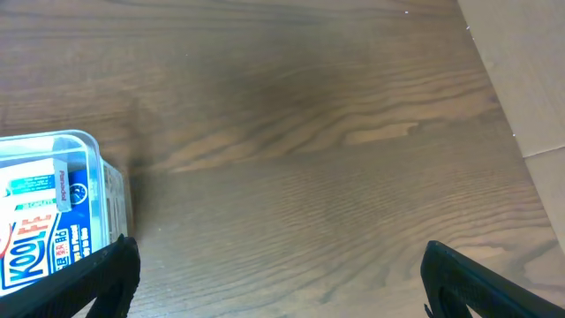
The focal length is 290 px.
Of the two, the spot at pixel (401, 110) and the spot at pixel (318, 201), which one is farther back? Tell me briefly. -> Farther: the spot at pixel (401, 110)
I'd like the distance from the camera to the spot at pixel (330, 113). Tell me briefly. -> That's 15.6 inches.
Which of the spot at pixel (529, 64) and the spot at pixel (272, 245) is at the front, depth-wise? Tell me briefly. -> It looks like the spot at pixel (272, 245) is nearer.
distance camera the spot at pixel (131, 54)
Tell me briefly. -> Its depth is about 14.6 inches.
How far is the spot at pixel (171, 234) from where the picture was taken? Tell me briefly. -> Estimated at 12.7 inches.
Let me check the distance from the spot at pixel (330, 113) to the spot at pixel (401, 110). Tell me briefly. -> Around 4.3 inches, point to point.
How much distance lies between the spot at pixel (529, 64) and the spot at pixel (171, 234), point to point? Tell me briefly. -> Roughly 21.2 inches in a straight line.
